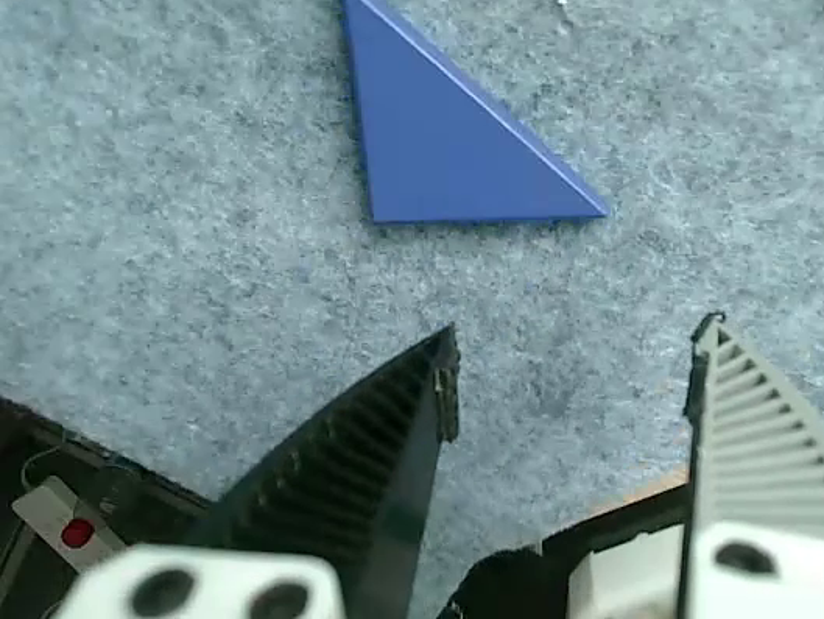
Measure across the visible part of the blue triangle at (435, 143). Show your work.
Actual size ≈ 3.2 cm
Edges: (372, 214), (482, 91)
Size in pixels = √((482 − 372)² + (214 − 91)²) = 165 px
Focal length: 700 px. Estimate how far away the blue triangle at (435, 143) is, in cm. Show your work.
Depth = focal length × actual size / size in pixels = 700 × 3.2 / 165 = 13.6 cm
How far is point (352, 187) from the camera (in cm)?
14.5
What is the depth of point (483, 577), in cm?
17.5
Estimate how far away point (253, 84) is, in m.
0.139
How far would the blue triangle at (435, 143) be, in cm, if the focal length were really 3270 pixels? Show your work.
Depth = focal length × actual size / size in pixels = 3270 × 3.2 / 165 = 63.4 cm
